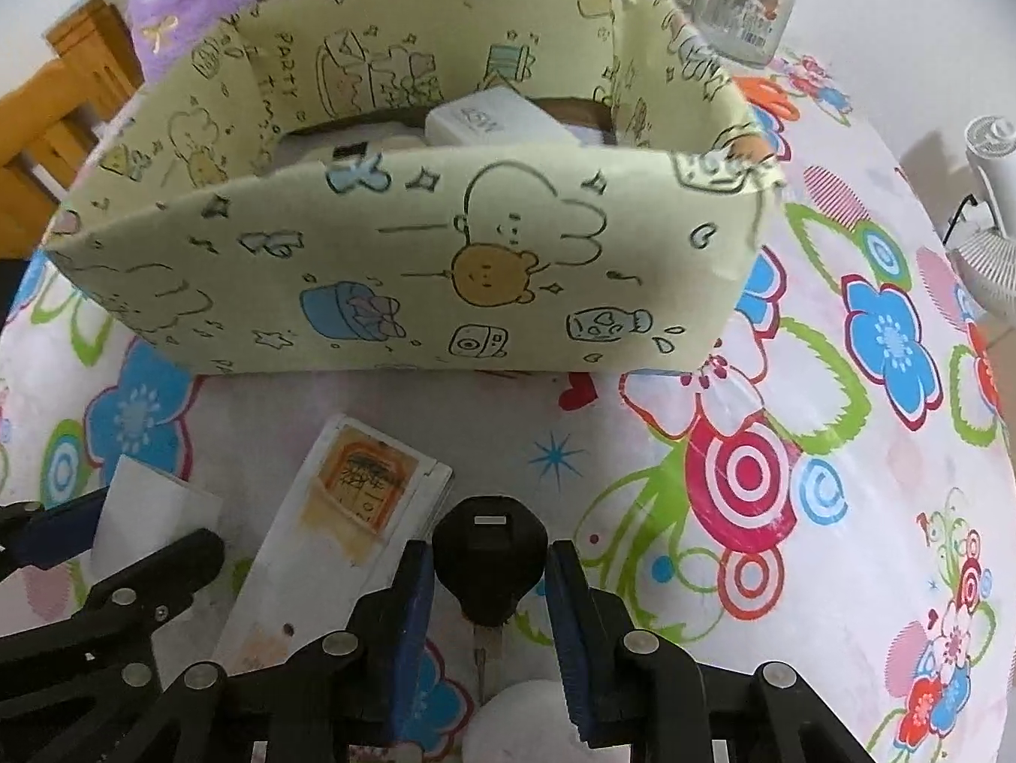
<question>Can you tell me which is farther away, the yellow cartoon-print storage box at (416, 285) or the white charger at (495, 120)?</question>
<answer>white charger</answer>
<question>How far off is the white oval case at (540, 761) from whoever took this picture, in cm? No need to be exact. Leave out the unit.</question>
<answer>11</answer>
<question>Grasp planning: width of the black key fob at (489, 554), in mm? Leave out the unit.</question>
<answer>32</answer>
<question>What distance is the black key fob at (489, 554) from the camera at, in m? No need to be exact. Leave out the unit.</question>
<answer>0.12</answer>
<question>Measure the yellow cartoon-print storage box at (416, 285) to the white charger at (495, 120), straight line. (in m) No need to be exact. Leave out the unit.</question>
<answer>0.11</answer>
